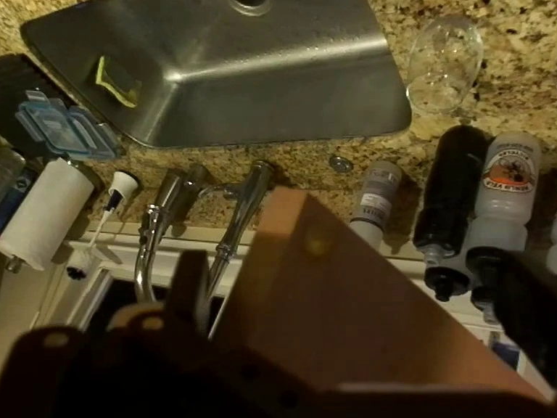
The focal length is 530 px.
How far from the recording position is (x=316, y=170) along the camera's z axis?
1.106 m

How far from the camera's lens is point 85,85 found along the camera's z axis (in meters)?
1.230

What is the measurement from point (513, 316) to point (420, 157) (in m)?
0.823

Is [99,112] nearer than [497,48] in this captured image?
No

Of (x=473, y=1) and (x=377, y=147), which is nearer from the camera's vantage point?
(x=473, y=1)

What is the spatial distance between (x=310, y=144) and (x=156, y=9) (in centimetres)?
53.2

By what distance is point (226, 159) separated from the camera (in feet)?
3.966

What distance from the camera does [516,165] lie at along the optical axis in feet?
2.570

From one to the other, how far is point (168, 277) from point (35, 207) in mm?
437

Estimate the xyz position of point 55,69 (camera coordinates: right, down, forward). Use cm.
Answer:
(-49.5, -31.0, 117.2)

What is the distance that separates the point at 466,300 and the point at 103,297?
1054 mm

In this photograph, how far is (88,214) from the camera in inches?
61.42

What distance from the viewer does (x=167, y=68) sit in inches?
53.97

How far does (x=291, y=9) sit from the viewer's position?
1103mm

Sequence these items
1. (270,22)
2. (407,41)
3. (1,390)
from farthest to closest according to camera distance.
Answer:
(270,22) > (407,41) > (1,390)

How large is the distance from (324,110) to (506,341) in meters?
0.530

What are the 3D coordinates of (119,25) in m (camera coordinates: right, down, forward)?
(-0.384, -0.443, 1.282)

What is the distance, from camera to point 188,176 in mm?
1295

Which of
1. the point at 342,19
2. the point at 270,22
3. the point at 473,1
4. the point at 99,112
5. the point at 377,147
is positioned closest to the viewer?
the point at 473,1

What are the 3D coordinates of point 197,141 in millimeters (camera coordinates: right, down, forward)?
(-189, -157, 1237)

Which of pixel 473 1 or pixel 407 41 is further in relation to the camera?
pixel 407 41

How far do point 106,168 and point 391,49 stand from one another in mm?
981

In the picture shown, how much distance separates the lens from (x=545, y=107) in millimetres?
760
